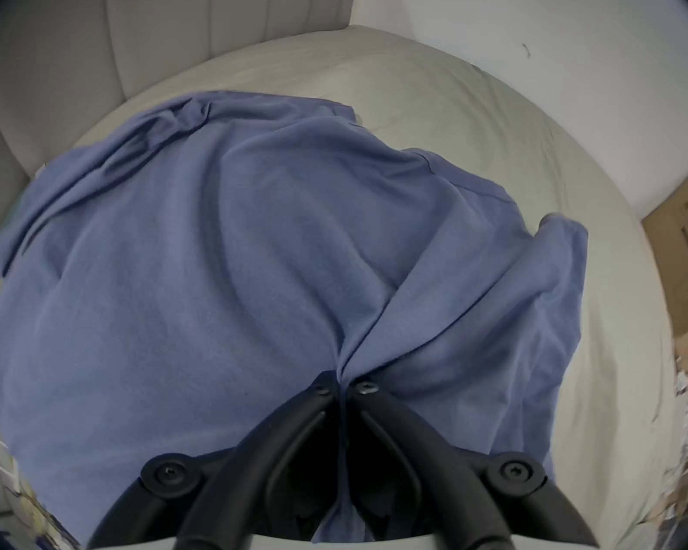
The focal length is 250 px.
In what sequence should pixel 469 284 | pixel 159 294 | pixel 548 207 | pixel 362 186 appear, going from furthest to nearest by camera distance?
pixel 548 207
pixel 362 186
pixel 469 284
pixel 159 294

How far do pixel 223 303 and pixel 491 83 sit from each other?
0.771 metres

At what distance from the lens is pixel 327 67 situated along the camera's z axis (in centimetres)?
25.4

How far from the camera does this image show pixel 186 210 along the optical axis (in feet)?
0.402

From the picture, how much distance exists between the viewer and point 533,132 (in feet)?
1.070

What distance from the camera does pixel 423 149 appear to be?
188 mm

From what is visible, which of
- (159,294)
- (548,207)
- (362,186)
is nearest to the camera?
(159,294)

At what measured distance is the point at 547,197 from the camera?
0.214 meters

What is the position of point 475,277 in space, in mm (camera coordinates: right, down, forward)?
(80, 2, 136)

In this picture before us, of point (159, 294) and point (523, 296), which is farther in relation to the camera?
point (523, 296)

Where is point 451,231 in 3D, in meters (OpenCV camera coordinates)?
(0.067, -0.027, 0.143)

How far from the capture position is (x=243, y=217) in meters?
0.131

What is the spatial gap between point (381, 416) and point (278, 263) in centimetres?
8.7

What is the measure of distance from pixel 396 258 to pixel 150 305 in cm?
14.0

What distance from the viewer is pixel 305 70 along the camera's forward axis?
0.239 m

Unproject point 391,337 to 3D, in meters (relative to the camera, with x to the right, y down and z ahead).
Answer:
(0.022, 0.029, 0.111)

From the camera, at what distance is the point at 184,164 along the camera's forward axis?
0.438 ft

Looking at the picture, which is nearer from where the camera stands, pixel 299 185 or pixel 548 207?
pixel 299 185

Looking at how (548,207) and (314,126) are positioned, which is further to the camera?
(548,207)

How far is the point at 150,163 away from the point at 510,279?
0.876 ft

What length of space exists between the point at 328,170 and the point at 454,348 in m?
0.133

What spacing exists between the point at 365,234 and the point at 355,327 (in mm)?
55

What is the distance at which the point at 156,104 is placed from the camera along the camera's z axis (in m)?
0.171
